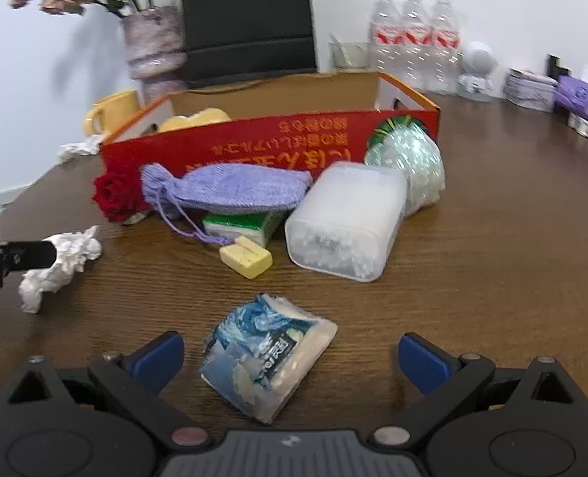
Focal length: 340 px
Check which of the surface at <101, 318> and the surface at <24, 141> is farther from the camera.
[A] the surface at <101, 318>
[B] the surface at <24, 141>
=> B
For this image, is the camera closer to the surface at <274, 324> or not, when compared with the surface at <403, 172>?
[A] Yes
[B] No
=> A
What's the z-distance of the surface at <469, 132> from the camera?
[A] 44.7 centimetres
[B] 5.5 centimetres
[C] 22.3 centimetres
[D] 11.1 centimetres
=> A
